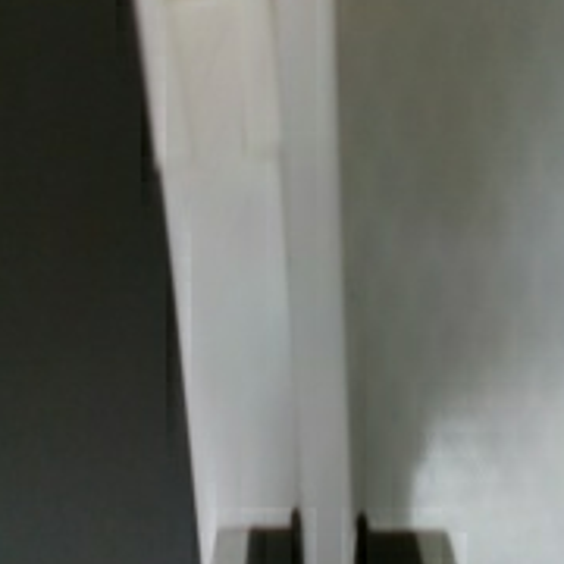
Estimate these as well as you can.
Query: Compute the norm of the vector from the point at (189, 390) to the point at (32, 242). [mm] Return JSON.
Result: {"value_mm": 44}
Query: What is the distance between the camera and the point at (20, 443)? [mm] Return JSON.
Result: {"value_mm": 138}
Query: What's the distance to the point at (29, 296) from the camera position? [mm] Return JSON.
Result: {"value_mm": 129}
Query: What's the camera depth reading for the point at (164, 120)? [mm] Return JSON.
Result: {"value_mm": 113}
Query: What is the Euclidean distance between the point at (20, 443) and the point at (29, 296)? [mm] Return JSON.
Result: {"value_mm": 25}
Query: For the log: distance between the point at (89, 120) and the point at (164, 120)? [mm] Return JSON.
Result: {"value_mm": 19}
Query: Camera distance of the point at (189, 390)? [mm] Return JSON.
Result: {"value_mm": 123}
